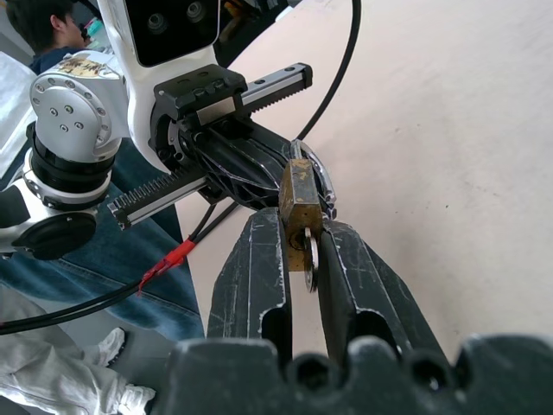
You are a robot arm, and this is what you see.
Q1. Depth to the key seen at (310, 259), please. (in cm) A rough figure will do. Answer in JSON.
A1. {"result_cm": 8}

Q2. What's nearer the camera in this picture, the padlock seen at (300, 207) or the surface at (511, 321)? Answer in JSON.
A2. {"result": "padlock seen at (300, 207)"}

Q3. What's the z-distance of the surface at (327, 207) from the camera, in cm? A rough figure will do. Answer in JSON.
A3. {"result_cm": 11}

Q4. From the camera, how far is the surface at (307, 152), in cm? A rough figure will do. Answer in JSON.
A4. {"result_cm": 14}

Q5. In this image, is the surface at (477, 98) over 10 cm away from the camera? Answer in JSON.
A5. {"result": true}

Q6. Find the distance between the surface at (406, 110) and the camera. (in cm) A rough figure will do. Answer in JSON.
A6. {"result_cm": 28}

Q7. Camera-wise, the surface at (139, 60) or the surface at (424, 47), which is closer? Answer in JSON.
A7. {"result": "surface at (139, 60)"}

Q8. Tell me how far it is between the key seen at (310, 259) and the surface at (307, 152). (in cm) A rough figure will do. Answer in JSON.
A8. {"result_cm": 6}

